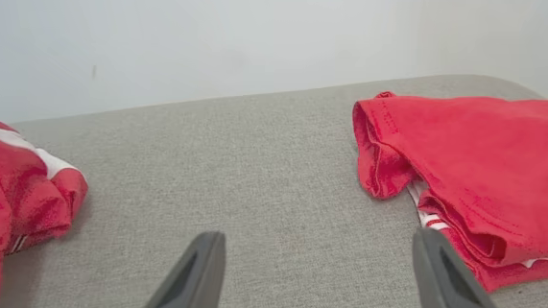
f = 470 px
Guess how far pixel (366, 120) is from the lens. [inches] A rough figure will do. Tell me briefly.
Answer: Seen from the camera, pixel (366, 120) lies at a depth of 13in.
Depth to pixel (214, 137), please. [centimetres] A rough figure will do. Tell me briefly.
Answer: In camera coordinates, pixel (214, 137) has a depth of 39cm.
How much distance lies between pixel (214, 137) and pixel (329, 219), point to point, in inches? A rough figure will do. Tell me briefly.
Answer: The distance of pixel (214, 137) from pixel (329, 219) is about 6in.
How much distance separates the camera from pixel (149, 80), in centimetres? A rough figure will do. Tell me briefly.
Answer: From where the picture was taken, pixel (149, 80) is about 66cm away.
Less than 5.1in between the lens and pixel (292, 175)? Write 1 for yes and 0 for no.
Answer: 0
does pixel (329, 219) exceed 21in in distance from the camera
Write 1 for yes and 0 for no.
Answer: 0
